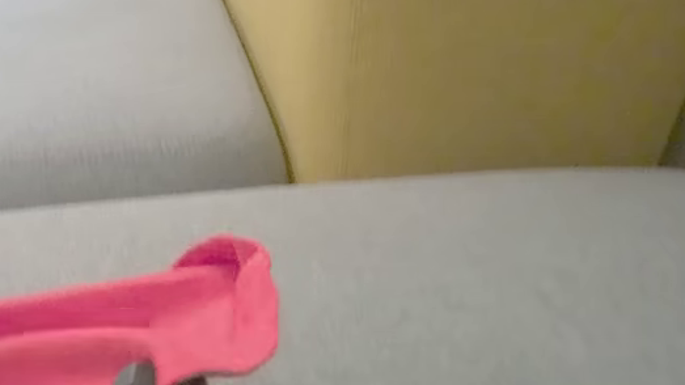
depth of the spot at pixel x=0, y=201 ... 0.55m
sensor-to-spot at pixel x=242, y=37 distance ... 0.95m
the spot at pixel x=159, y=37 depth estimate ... 0.80m
